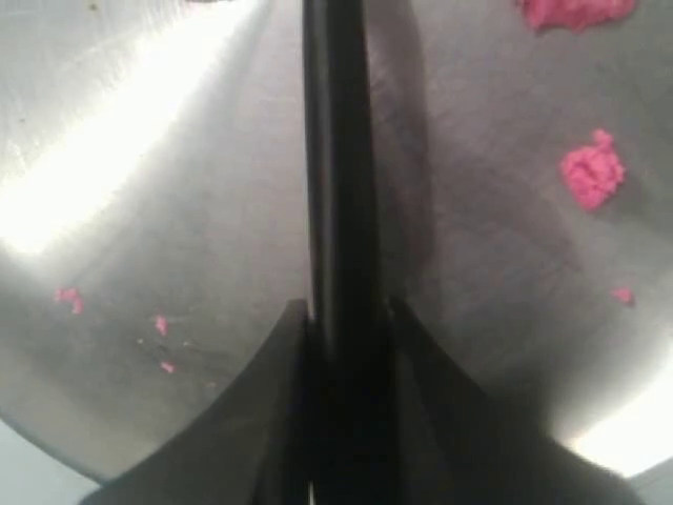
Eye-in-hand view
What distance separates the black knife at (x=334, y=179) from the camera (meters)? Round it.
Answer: about 0.11 metres
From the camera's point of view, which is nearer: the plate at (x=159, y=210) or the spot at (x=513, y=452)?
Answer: the spot at (x=513, y=452)
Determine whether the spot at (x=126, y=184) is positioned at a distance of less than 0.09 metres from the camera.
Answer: no
